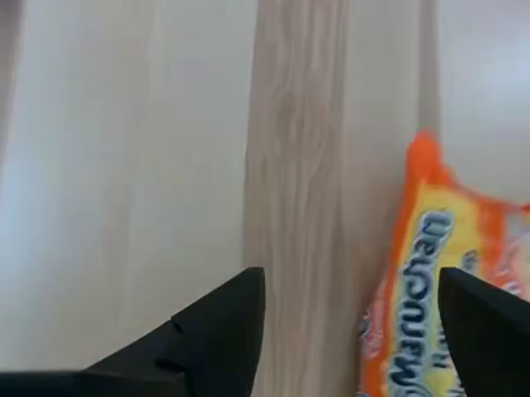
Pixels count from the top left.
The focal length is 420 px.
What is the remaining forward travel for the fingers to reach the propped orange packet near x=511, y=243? 7.9cm.
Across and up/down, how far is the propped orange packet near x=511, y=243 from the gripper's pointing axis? 7.9cm to the right; 2.3cm down.
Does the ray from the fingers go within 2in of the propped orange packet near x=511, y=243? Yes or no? No.
